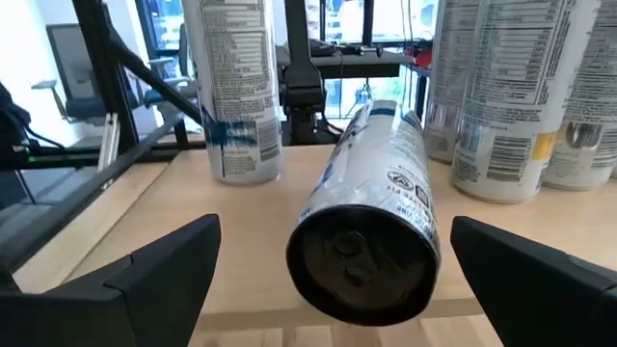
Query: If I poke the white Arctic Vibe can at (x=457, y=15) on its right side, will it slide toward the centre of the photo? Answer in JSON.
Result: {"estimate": "yes"}
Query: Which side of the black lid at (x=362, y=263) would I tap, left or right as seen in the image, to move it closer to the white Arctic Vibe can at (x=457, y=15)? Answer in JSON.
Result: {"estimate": "left"}
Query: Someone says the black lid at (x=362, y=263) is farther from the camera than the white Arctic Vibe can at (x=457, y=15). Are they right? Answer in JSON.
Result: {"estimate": "no"}
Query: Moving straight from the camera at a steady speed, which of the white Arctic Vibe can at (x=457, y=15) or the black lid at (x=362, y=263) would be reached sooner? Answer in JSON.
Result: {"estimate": "the black lid"}
